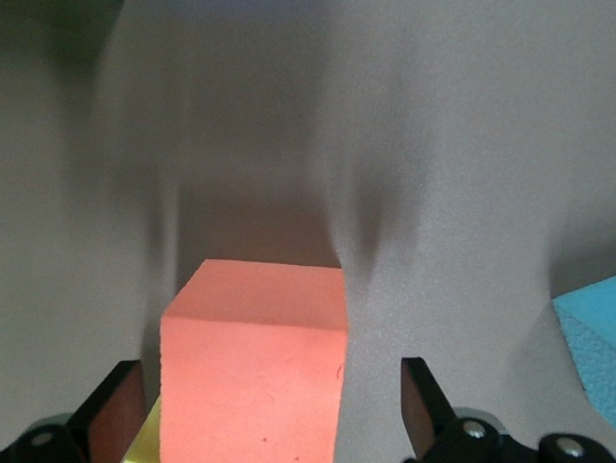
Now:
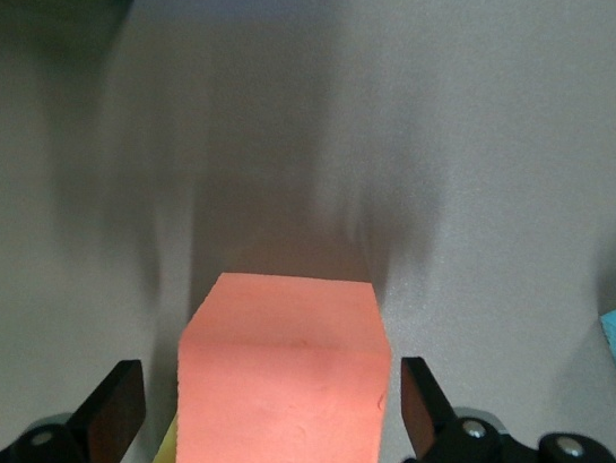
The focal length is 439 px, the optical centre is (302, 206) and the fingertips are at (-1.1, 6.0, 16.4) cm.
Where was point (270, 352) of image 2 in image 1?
[241, 328]
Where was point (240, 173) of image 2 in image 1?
[223, 166]
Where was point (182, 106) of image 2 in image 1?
[169, 104]
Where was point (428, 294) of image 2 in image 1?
[395, 279]
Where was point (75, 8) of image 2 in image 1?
[69, 15]
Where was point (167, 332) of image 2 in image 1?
[156, 313]
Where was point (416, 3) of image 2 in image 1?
[396, 1]
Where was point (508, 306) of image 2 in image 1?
[468, 290]
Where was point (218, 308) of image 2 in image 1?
[199, 290]
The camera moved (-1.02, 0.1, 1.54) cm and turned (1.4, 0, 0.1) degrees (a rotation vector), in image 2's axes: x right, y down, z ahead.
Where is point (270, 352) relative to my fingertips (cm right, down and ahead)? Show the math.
Same point in image 1: (241, 328)
Lens distortion: small
Corrected for the turn = (241, 328) rotated by (-1.4, 0, -0.1) degrees = (241, 340)
Shift in x = 241 - 270 = -29 px
Pixels from centre = 241 - 302 = -61 px
Depth = (focal length × move right - pixels from centre × move ahead) / shift = (439 × (-1.02) - (-61) × 1.54) / (-29) = (-447.78 - (-93.94)) / (-29) = -353.84 / (-29) = 12.2 cm
Right of the camera = (x - centre x) × depth / focal length = (270 - 302) × 12.2 / 439 = -0.9 cm
Down from the camera = (y - centre y) × depth / focal length = (352 - 206) × 12.2 / 439 = 4.1 cm
From the fingertips = (right, down, depth) - fingertips = (-0.9, 4.1, 12.2) - (-1.1, 6.0, 16.4) = (0.2, -1.9, -4.2) cm
Would closing now pinch that exact spot? no
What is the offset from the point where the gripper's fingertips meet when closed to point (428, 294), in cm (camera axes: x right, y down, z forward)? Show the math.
Same point in image 1: (395, 279)
Lens distortion: small
Corrected for the turn = (395, 279) rotated by (-1.4, 0, -0.1) degrees = (396, 290)
Shift in x = 396 - 428 = -32 px
Pixels from centre = 396 - 302 = 94 px
Depth = (focal length × move right - pixels from centre × move ahead) / shift = (439 × (-1.02) - 94 × 1.54) / (-32) = (-447.78 - 144.76) / (-32) = -592.54 / (-32) = 18.5 cm
Right of the camera = (x - centre x) × depth / focal length = (428 - 302) × 18.5 / 439 = 5.3 cm
Down from the camera = (y - centre y) × depth / focal length = (294 - 206) × 18.5 / 439 = 3.7 cm
From the fingertips = (right, down, depth) - fingertips = (5.3, 3.7, 18.5) - (-1.1, 6.0, 16.4) = (6.4, -2.3, 2.1) cm
Would closing now pinch that exact spot? no
